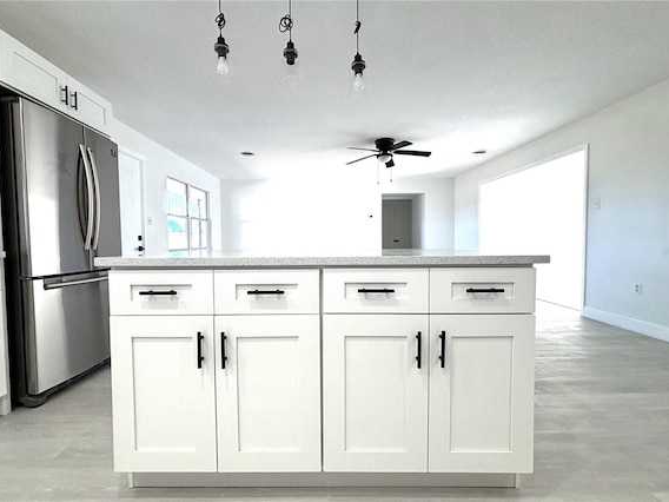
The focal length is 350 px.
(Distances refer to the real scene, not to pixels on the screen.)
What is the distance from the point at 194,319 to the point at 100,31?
7.44 feet

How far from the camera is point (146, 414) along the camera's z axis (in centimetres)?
132

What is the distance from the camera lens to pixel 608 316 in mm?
4126

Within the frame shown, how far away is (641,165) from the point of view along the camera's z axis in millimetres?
3690

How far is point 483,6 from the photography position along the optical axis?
2215mm

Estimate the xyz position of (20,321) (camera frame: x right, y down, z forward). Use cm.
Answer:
(-184, 41, 203)

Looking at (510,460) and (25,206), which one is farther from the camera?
(25,206)

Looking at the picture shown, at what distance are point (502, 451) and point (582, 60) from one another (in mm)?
3131

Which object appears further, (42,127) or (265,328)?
(42,127)

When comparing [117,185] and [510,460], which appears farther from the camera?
[117,185]

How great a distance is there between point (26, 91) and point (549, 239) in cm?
684

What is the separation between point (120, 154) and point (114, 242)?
1863mm

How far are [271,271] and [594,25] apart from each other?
2820 mm

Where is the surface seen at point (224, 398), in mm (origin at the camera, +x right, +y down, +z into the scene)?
(-415, 555, 1324)

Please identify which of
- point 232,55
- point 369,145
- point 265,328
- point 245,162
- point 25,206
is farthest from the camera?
point 245,162

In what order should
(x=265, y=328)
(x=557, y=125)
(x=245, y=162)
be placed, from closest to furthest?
1. (x=265, y=328)
2. (x=557, y=125)
3. (x=245, y=162)

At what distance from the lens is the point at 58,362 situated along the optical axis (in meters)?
2.21

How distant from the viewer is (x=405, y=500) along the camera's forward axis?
1.36 m

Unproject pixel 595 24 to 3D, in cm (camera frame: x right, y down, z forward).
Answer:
(177, -154, 244)

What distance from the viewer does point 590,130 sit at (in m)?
4.30

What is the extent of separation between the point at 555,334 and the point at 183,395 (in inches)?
150

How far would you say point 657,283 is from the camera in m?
3.51

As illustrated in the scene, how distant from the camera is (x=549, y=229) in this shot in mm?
6070
